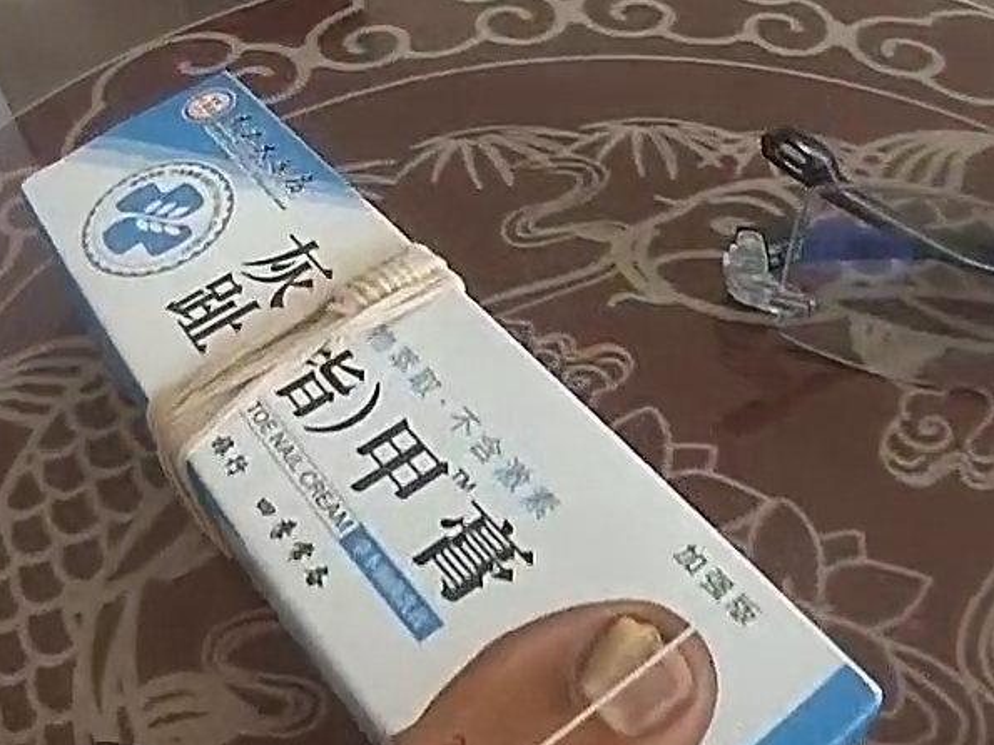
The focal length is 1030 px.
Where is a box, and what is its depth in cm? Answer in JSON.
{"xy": [585, 677], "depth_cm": 9.4}
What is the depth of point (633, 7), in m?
0.20
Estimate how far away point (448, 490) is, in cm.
10.7
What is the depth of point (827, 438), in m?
0.14
